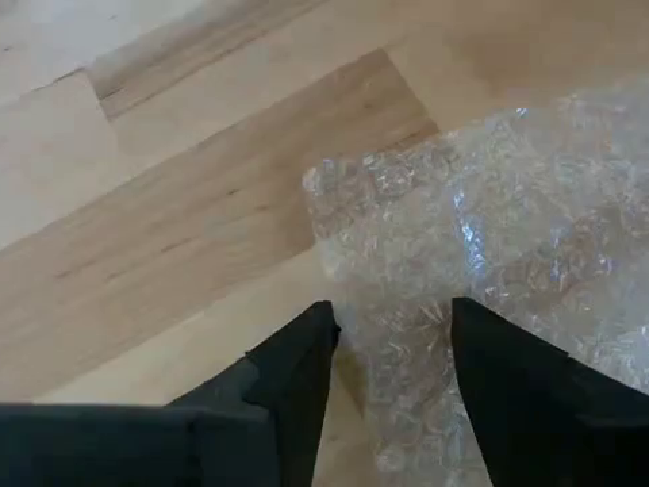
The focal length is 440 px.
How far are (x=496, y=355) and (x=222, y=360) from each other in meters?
0.061

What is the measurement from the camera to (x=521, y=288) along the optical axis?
0.347 feet

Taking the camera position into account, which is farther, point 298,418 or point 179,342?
point 179,342

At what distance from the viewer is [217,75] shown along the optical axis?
115mm

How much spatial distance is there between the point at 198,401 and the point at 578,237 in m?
0.095

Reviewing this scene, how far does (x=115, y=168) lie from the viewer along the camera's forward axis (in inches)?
4.44

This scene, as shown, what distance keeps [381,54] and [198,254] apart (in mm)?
68

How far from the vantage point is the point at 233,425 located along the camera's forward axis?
0.156 feet

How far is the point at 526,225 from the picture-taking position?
0.107 meters

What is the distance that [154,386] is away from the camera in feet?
0.339

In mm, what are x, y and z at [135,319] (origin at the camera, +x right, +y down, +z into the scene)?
(-45, 18, 105)

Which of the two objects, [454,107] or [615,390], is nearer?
[615,390]

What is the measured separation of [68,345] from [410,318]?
0.083 meters

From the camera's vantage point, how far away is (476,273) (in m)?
0.107

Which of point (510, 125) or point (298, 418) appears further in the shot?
point (510, 125)

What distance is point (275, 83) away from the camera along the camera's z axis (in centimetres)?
11.2

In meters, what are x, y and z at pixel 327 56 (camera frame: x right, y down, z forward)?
(0.001, -0.048, 0.112)

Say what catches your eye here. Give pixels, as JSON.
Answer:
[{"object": "clear bubble wrap sheet", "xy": [578, 230]}]
